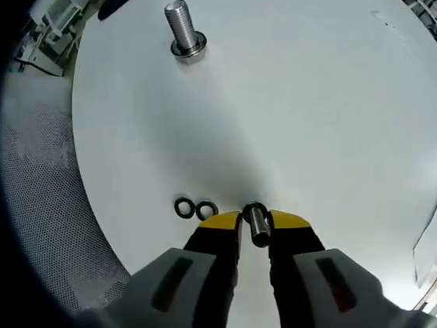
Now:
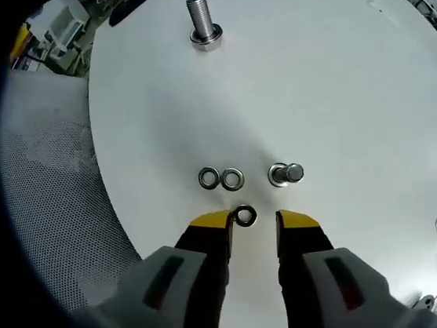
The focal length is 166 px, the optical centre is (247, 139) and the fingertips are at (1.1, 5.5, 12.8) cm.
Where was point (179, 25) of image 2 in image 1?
[163, 29]
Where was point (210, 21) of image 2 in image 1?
[192, 31]
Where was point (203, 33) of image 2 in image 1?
[185, 44]
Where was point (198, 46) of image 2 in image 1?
[180, 59]
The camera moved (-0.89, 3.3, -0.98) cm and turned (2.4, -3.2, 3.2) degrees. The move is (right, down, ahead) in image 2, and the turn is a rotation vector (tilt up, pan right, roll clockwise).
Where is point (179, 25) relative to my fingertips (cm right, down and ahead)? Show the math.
In image 1: (163, 29)
Lens distortion: too large to triangulate
Depth ~ 18.8 cm
Right of the camera ~ -10.2 cm
Down from the camera ~ -16.8 cm
Offset = (right, down, depth) - fingertips = (-10.2, -16.8, 18.8) - (1.1, 5.5, 12.8) = (-11.3, -22.3, 6.0) cm
Would closing now pinch that exact spot? no
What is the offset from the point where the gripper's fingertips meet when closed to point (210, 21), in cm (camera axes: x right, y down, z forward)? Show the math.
In image 1: (192, 31)
Lens distortion: too large to triangulate
Depth ~ 14.1 cm
Right of the camera ~ -4.0 cm
Down from the camera ~ -12.5 cm
Offset = (right, down, depth) - fingertips = (-4.0, -12.5, 14.1) - (1.1, 5.5, 12.8) = (-5.1, -18.0, 1.3) cm
Would closing now pinch that exact spot? no
